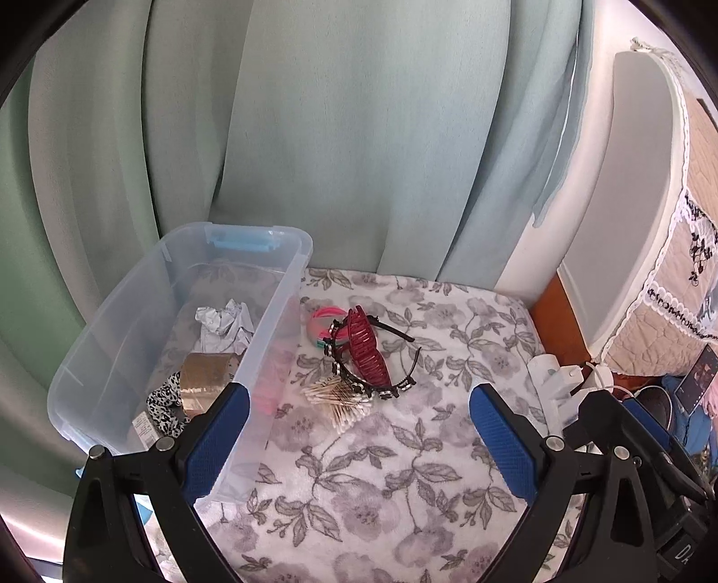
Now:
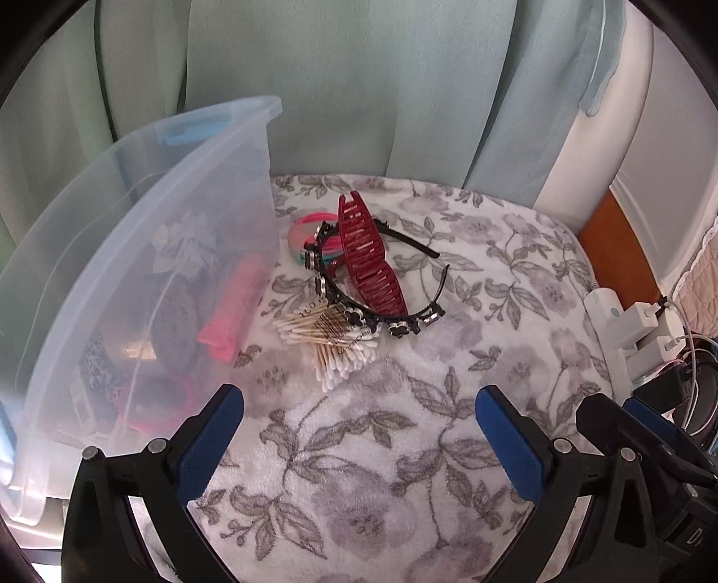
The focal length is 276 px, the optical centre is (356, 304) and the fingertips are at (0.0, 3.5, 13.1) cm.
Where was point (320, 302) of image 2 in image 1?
[335, 377]
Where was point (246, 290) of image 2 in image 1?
[279, 365]
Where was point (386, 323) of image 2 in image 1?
[377, 391]
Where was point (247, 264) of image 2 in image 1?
[279, 346]
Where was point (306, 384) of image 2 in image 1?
[326, 429]
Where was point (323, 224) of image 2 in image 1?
[334, 322]
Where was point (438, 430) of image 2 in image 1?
[411, 457]
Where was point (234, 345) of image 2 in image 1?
[273, 404]
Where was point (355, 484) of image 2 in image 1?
[359, 491]
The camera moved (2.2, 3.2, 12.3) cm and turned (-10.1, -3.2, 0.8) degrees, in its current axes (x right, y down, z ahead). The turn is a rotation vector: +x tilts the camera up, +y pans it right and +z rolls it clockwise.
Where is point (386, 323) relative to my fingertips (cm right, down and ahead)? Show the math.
Match in image 1: (377, 391)
Lens distortion: too large to triangulate
Depth by eye ≈ 21.6 cm
Right of the camera = (x - centre x) · depth / focal length = (386 - 356) · 21.6 / 276 = 2.3 cm
Down from the camera = (y - centre y) · depth / focal length = (323 - 304) · 21.6 / 276 = 1.5 cm
From the fingertips = (right, down, depth) - fingertips = (2.3, 1.5, 21.6) - (0.0, 3.5, 13.1) = (2.3, -2.0, 8.5) cm
If I closed now, would that point be between the fingertips? no
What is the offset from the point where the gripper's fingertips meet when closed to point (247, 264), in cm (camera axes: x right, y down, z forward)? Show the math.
Match in image 1: (279, 346)
Lens distortion: too large to triangulate
Depth by eye ≈ 20.2 cm
Right of the camera ≈ -8.5 cm
Down from the camera ≈ -3.2 cm
From the fingertips = (right, down, depth) - fingertips = (-8.5, -3.2, 20.2) - (0.0, 3.5, 13.1) = (-8.5, -6.7, 7.1) cm
If I closed now, would that point be between the fingertips? no
